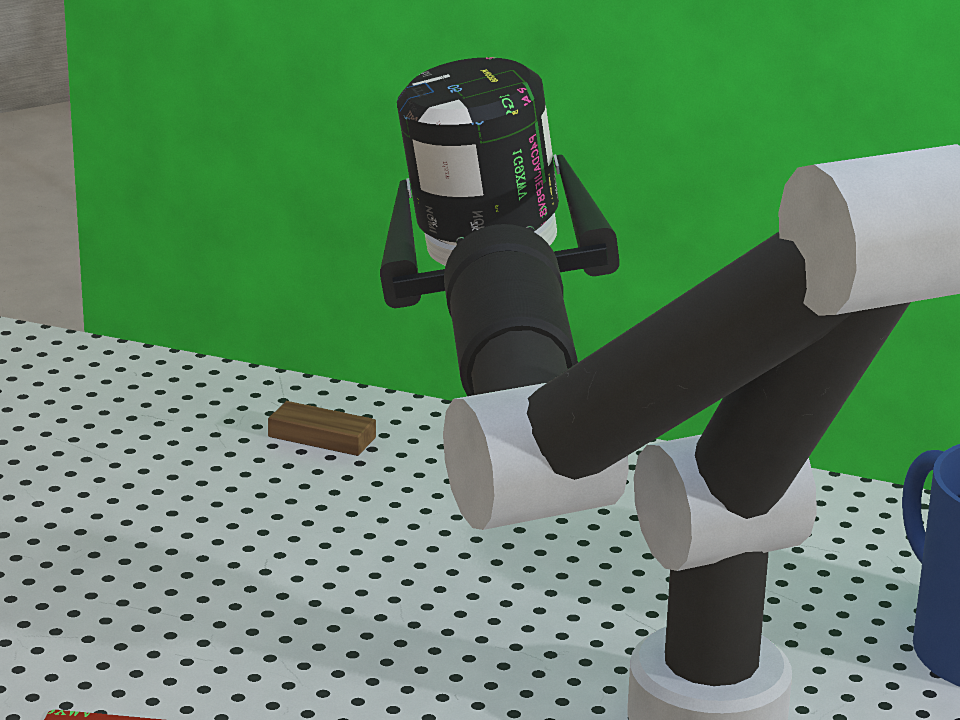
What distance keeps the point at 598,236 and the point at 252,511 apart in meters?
0.260

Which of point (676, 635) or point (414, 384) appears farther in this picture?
point (414, 384)

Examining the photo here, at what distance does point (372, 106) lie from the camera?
1.623 meters

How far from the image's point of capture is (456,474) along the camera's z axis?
39.84 inches

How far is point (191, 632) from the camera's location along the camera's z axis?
1163 mm

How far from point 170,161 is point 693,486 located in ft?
2.567

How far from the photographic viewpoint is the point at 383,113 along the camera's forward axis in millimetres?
1622

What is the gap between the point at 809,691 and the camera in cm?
112.7

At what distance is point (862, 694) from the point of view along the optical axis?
3.693 ft

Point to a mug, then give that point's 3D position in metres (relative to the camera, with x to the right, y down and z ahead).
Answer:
(936, 559), at (0.220, 0.096, 1.124)

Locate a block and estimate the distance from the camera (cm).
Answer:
(322, 428), 133.2 cm

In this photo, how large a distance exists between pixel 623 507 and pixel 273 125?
502 mm

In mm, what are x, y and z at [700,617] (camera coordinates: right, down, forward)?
(100, 116, 1054)

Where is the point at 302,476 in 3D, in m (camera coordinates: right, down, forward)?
(-0.100, 0.065, 1.308)

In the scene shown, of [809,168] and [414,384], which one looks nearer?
[809,168]

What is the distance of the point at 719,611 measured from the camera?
41.32 inches

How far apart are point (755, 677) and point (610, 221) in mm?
575

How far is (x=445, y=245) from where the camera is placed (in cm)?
126.6

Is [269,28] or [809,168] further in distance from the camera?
[269,28]
